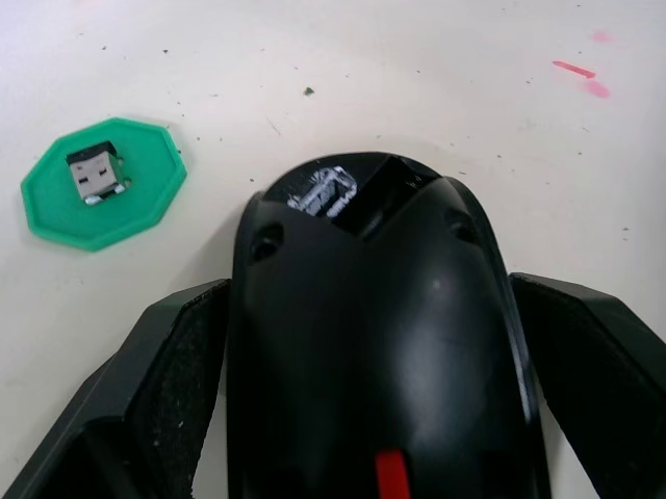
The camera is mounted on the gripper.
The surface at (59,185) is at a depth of 4.9 inches.
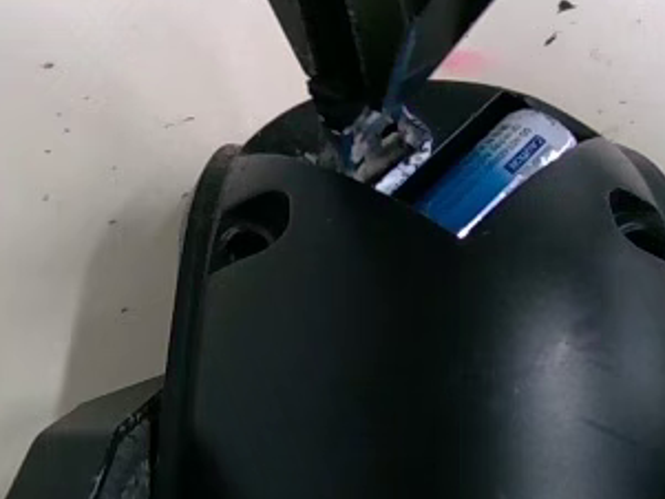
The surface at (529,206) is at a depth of 3.7 inches.
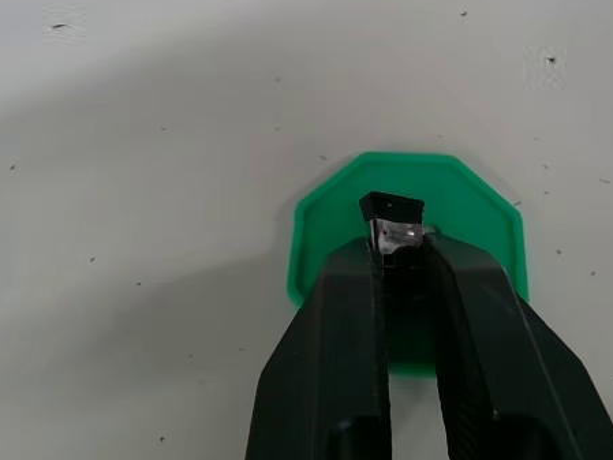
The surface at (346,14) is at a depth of 5.9 inches.
